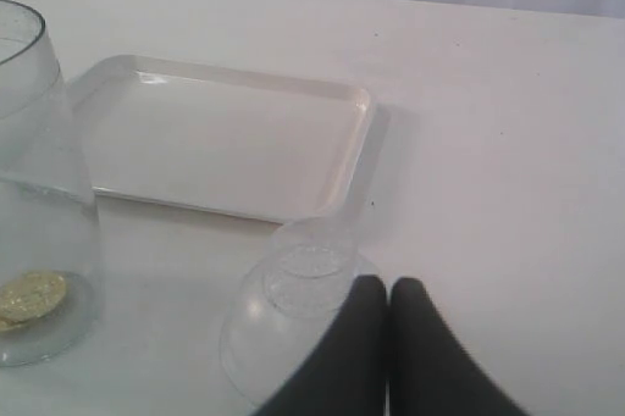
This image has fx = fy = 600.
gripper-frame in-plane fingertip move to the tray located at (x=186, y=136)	14.7 cm to the left and 5.6 cm down
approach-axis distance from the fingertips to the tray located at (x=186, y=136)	34.4 cm
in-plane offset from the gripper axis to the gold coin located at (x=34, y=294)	16.1 cm to the left and 7.5 cm down
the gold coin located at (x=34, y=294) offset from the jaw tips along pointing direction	14.7 cm
